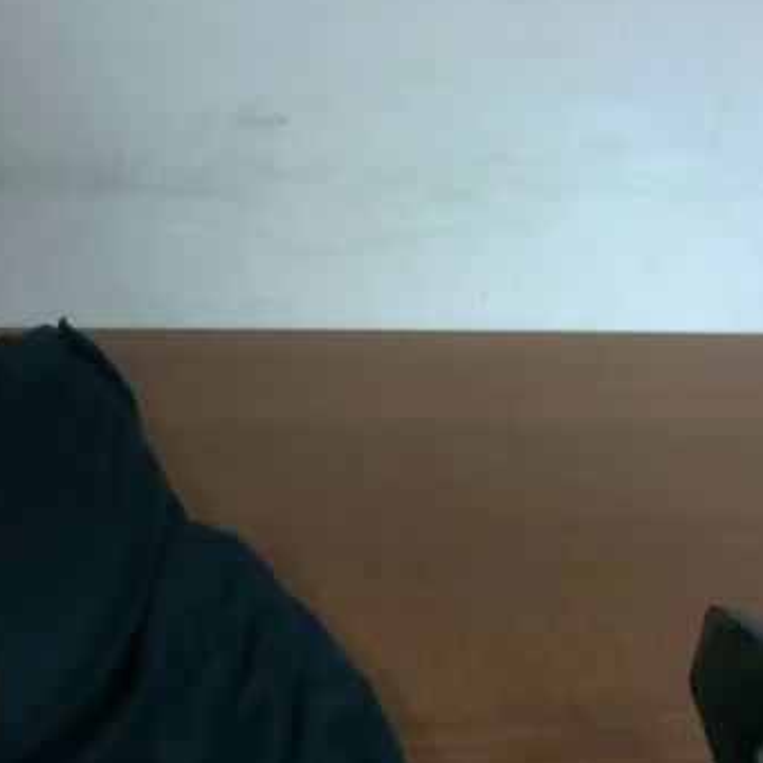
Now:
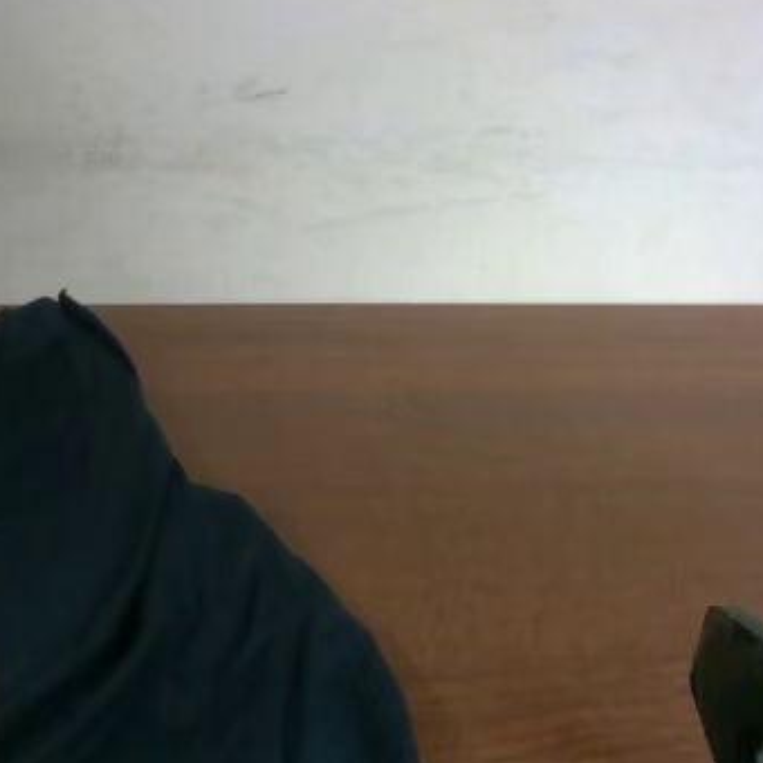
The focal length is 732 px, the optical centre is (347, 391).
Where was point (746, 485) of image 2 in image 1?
[744, 524]
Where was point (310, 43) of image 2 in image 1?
[313, 73]
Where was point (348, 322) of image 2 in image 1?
[348, 348]
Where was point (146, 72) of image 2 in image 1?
[149, 99]
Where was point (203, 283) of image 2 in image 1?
[203, 307]
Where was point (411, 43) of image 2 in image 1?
[414, 74]
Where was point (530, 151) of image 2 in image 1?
[531, 180]
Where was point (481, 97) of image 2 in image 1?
[483, 127]
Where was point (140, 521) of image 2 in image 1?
[139, 561]
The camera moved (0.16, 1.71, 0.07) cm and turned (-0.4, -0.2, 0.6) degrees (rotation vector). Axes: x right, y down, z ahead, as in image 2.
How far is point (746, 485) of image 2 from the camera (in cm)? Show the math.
Same point in image 1: (744, 524)
Lens distortion: small
With the camera's turn undone = (744, 524) rotated by (0.4, 0.2, -0.6) degrees = (748, 515)
Parallax in y = 515 - 485 = 30 px
Pixels from centre = 515 - 391 = 124 px
Depth = (focal length * move down - pixels from centre * move ahead) / parallax = (732 * 1.71 - 124 * 0.07) / 30 = (1251.72 - 8.68) / 30 = 1243.04 / 30 = 41.4 cm
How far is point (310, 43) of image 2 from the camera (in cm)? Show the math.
Same point in image 1: (313, 73)
Lens distortion: small
With the camera's turn undone = (313, 73) rotated by (0.4, 0.2, -0.6) degrees = (312, 67)
Parallax in y = 67 - 43 = 24 px
Pixels from centre = 67 - 391 = -324 px
Depth = (focal length * move down - pixels from centre * move ahead) / parallax = (732 * 1.71 - (-324) * 0.07) / 24 = (1251.72 - (-22.68)) / 24 = 1274.4 / 24 = 53.1 cm
